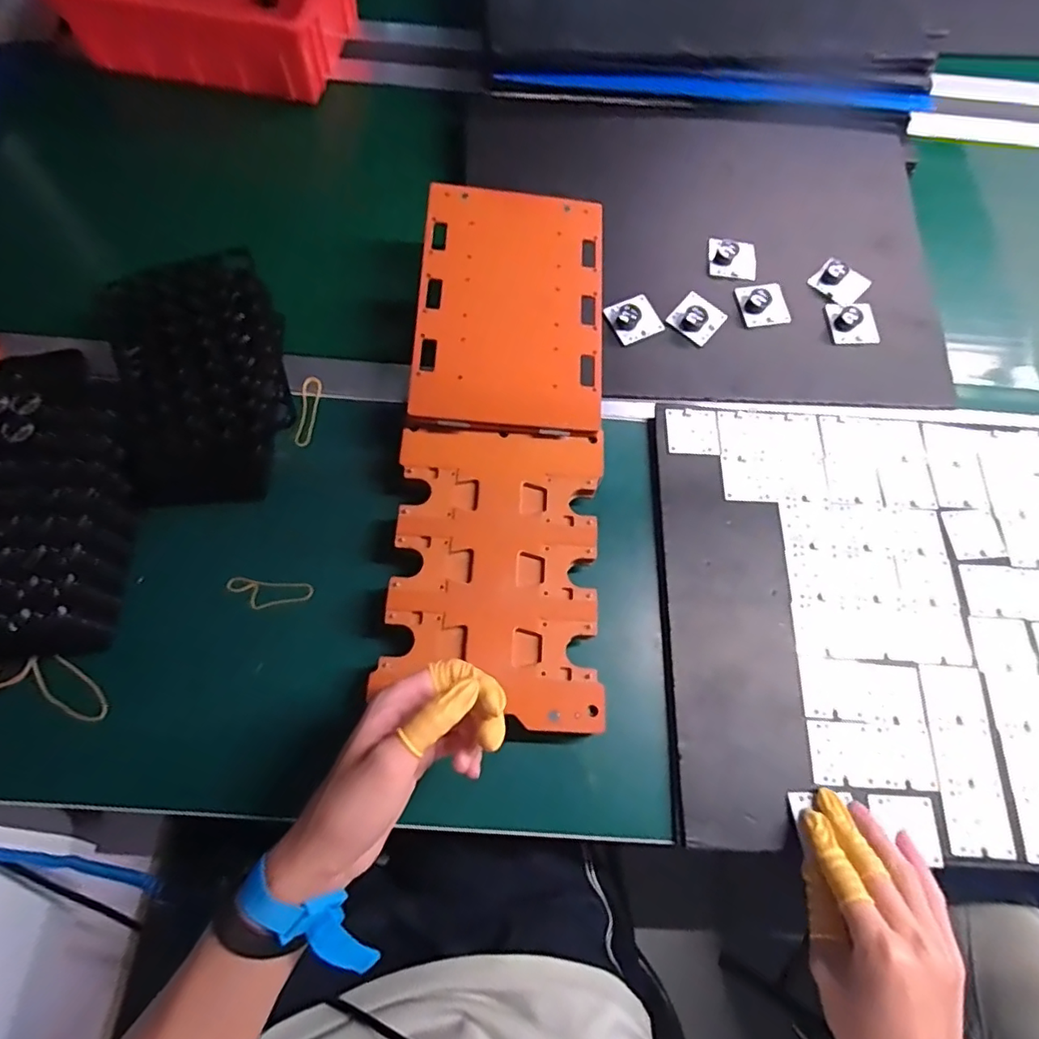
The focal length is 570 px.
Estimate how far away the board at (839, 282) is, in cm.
58.6
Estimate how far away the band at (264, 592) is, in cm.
47.2
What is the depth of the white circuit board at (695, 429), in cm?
52.7
